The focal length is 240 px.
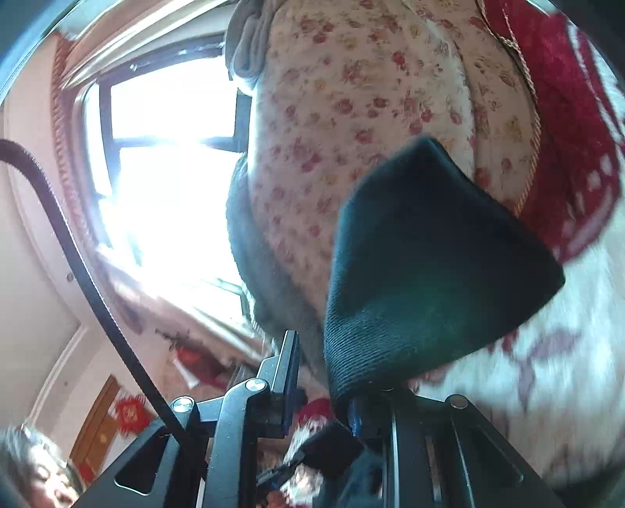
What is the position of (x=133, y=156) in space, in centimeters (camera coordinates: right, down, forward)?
(-115.6, -77.3, 106.2)

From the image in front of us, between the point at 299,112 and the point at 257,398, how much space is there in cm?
44.6

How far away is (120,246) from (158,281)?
775 mm

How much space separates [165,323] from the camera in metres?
1.56

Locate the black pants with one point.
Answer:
[429,254]

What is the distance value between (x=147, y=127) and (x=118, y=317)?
6.846 ft

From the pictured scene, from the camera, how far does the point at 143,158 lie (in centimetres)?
107.3

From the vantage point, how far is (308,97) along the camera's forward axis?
33.5cm

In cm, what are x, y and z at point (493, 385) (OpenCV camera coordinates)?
(16.7, 10.1, 16.2)

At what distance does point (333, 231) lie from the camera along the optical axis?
469 millimetres

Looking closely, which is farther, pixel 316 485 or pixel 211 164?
pixel 211 164

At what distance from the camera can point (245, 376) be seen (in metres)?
1.21

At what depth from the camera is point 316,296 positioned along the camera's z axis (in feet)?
2.01

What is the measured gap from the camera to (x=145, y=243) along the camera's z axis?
5.180ft

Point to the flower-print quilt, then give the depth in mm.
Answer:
[351, 97], 302 mm

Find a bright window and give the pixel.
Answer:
(164,176)

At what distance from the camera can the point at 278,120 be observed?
39.6cm

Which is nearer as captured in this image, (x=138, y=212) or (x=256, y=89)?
(x=256, y=89)

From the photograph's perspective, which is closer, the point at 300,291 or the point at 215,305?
the point at 300,291

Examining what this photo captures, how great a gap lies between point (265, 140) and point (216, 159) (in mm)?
734
